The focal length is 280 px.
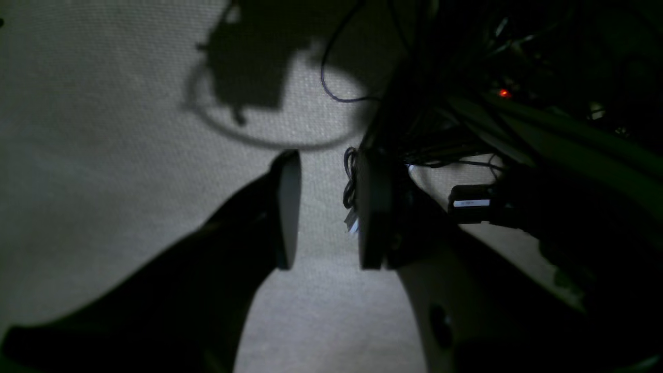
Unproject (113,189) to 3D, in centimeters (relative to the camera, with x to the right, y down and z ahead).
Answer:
(-15.7, 0.0, 19.6)

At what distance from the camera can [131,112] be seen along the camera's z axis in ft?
0.567

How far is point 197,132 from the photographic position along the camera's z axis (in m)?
0.180

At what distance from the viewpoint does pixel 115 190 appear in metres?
0.197

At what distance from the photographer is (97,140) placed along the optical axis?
0.180 metres

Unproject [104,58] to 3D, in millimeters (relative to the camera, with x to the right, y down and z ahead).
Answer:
(-133, -75, 159)

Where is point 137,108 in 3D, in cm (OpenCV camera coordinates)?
(-12.3, -5.0, 17.2)

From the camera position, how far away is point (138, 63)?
161mm

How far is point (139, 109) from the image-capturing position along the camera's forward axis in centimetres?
17.2

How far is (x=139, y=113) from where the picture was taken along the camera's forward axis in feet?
0.568

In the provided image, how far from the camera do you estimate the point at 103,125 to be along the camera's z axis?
176mm

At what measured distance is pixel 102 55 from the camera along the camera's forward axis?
0.518 feet
